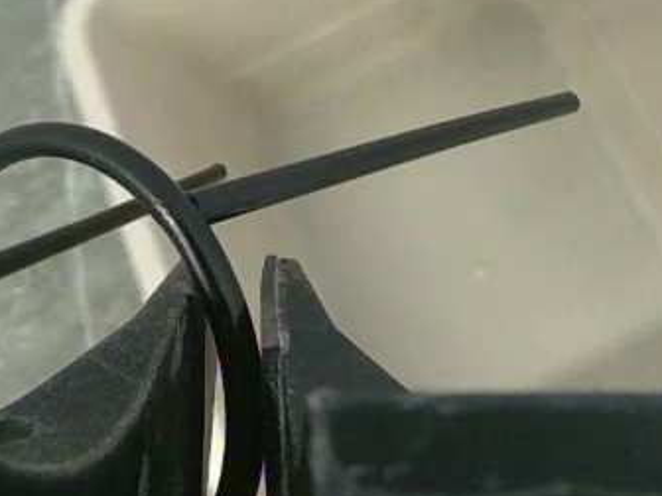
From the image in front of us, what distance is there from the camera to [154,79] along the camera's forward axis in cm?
33.7

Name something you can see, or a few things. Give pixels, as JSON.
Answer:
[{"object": "black wire ring stand", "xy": [67, 296]}]

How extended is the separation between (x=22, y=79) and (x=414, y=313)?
26.3cm

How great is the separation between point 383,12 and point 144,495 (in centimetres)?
35.0

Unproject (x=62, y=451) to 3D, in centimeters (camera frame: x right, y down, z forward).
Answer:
(-2.2, 1.6, 6.9)

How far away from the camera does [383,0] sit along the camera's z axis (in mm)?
389

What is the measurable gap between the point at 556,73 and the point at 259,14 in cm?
15.2

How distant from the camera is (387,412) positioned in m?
0.04

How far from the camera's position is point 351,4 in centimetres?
38.3

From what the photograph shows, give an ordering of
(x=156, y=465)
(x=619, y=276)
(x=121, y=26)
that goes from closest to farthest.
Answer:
1. (x=156, y=465)
2. (x=121, y=26)
3. (x=619, y=276)

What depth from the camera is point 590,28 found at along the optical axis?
14.89 inches

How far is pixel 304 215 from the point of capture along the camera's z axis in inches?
16.92

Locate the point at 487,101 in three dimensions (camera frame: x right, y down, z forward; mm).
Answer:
(76, -73, 422)

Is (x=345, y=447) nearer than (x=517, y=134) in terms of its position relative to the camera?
Yes

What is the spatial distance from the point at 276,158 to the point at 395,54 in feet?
0.27

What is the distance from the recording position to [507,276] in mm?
405

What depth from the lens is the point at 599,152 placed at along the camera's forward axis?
40.6 cm

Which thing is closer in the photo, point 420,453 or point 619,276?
point 420,453
